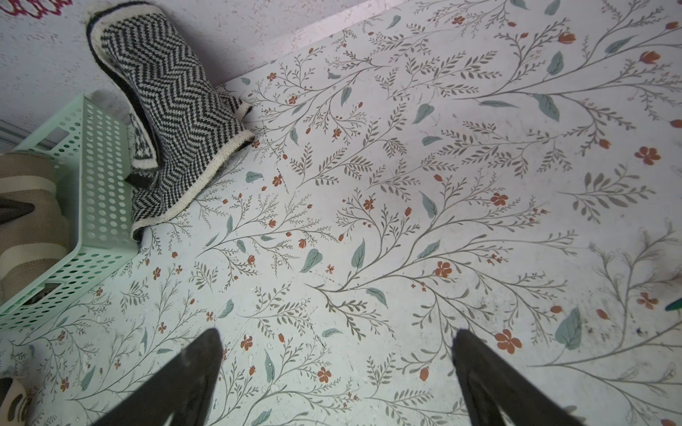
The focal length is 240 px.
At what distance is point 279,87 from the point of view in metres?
0.41

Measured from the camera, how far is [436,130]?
0.30 m

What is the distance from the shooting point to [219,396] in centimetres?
28.4

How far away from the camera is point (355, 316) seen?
26.3 cm

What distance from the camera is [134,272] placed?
0.39m

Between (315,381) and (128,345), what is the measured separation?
0.986 feet

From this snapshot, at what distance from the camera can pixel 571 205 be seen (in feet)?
0.76

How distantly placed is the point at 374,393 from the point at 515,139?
0.958ft

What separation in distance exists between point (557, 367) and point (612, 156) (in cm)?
19.3

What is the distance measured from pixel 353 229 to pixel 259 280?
140 mm

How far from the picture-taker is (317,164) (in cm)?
33.8

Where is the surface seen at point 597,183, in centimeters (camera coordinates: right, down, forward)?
(25.0, -2.2, 22.8)

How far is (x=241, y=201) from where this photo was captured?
1.190ft

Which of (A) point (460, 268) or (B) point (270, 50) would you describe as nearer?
(A) point (460, 268)

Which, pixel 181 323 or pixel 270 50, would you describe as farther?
pixel 270 50

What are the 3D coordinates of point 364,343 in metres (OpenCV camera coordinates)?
(0.028, 0.133, 0.252)

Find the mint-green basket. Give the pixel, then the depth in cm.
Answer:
(100,185), 42.2 cm

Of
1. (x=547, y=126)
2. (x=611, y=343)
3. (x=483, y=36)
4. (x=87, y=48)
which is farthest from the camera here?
(x=87, y=48)
